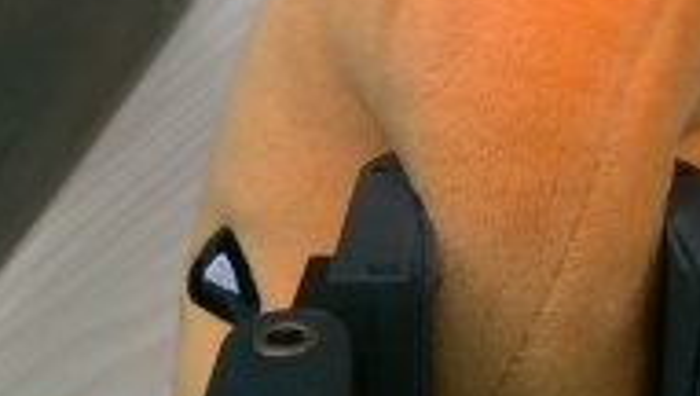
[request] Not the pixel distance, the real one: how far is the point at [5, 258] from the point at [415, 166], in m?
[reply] 0.231 metres
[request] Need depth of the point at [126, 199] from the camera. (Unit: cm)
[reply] 28.8 centimetres
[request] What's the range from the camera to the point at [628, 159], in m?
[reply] 0.081 metres
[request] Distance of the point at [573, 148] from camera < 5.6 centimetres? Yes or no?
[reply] no
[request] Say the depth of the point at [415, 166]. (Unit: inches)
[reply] 3.5 inches
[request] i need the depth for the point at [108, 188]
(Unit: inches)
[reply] 11.5 inches
